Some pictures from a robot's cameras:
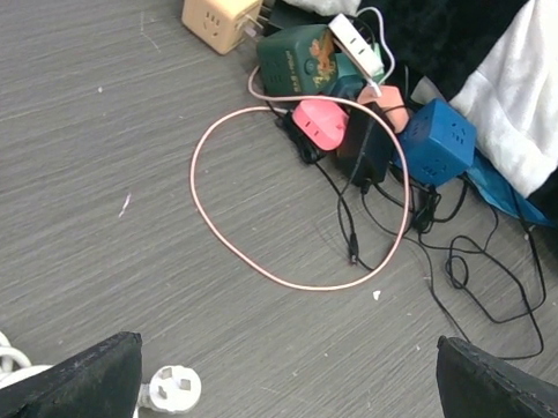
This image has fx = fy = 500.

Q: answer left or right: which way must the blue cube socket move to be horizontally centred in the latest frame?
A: Left
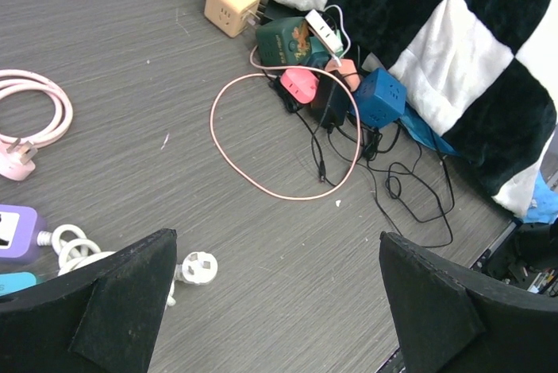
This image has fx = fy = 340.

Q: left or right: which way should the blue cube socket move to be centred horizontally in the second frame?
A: Left
